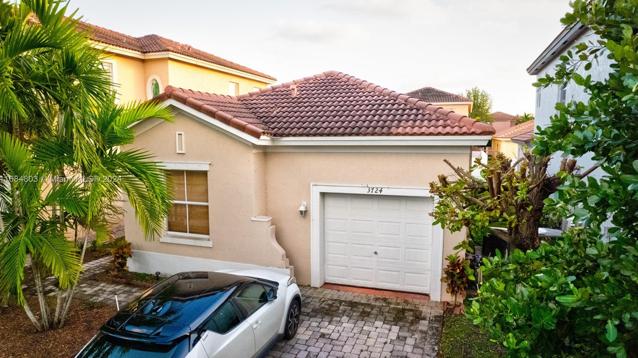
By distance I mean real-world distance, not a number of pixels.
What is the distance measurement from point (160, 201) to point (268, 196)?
3290mm

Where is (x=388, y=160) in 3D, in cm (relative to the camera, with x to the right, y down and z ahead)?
(164, -44, 916)

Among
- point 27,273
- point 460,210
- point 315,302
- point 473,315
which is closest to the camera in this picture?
point 473,315

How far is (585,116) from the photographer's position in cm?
255

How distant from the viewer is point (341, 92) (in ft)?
38.6

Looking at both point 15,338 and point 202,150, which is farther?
point 202,150

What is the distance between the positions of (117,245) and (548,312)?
1095 cm

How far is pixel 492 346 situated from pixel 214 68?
2088cm

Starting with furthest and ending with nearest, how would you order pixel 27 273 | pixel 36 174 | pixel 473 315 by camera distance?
pixel 27 273 → pixel 36 174 → pixel 473 315

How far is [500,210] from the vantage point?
4.83m

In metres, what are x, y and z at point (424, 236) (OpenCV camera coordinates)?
(2.50, 1.37, 9.23)

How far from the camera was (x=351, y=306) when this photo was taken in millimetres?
8810

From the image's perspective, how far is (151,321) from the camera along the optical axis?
202 inches

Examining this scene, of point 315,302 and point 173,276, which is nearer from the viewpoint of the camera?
point 173,276

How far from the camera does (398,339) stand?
7344 millimetres

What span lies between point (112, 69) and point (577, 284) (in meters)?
21.0

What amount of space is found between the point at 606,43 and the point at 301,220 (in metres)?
8.11

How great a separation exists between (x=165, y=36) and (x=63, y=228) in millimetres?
20105

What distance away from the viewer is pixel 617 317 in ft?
7.11

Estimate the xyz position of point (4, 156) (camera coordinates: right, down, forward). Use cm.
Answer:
(-528, -37, 648)

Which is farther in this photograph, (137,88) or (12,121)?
(137,88)

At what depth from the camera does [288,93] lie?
12251 millimetres

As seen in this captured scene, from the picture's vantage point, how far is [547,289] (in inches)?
100
